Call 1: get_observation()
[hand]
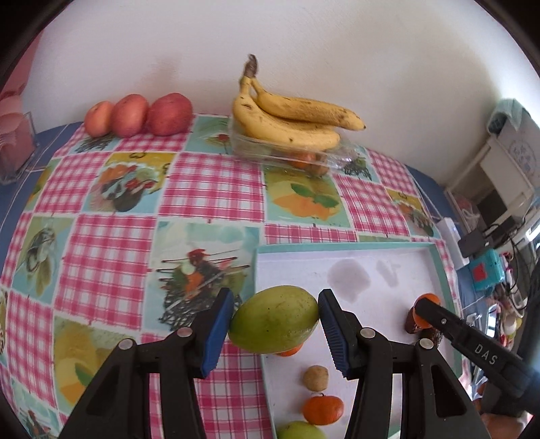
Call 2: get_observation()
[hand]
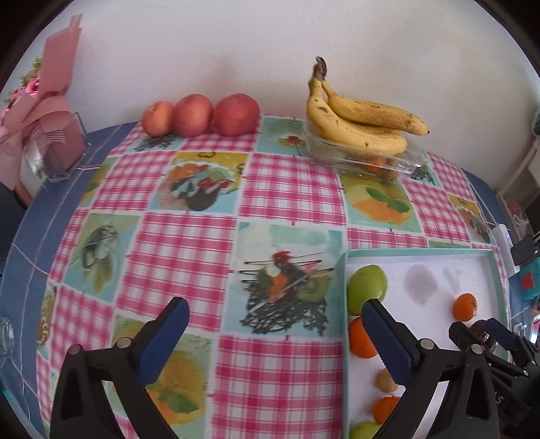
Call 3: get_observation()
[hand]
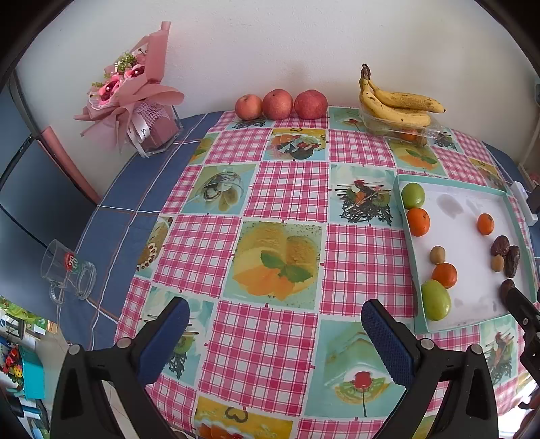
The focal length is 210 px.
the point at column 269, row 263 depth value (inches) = 10.4
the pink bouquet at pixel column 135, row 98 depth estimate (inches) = 11.1
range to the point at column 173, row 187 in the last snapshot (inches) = 14.8
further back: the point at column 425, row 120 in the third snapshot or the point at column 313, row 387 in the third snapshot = point at column 425, row 120 in the third snapshot
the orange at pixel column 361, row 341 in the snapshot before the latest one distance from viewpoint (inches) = 5.5
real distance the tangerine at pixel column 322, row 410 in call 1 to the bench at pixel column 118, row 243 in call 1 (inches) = 10.1
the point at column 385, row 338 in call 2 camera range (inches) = 2.9
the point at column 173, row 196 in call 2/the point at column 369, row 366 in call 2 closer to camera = point at column 369, row 366 in call 2
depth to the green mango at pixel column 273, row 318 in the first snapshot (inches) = 3.9
